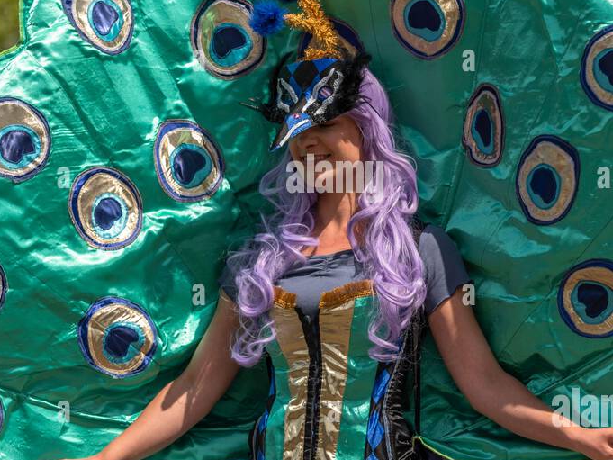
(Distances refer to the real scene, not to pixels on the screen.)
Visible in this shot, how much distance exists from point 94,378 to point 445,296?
0.95 meters

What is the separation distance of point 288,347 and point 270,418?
0.19 m

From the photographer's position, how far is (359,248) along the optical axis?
721 cm

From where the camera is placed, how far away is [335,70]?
7.18 m

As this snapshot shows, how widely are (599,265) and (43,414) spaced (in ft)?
4.66

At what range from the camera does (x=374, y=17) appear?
296 inches

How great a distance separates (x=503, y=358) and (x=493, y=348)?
0.03 meters

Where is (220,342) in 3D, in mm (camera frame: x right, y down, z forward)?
(-202, 266, 7562)

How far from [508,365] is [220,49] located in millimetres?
1049

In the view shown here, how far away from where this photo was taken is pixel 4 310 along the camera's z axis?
7.55 metres

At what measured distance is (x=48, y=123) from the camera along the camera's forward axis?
7540 millimetres

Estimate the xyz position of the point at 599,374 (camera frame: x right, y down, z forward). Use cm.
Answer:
(66, 33, 722)

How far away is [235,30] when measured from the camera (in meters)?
7.72

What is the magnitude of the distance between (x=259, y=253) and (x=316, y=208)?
0.19 metres

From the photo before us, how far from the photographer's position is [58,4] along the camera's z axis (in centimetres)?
757

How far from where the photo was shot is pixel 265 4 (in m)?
7.42

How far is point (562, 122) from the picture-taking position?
7.19 metres

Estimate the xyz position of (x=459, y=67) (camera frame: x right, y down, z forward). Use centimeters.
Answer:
(36, -38, 746)
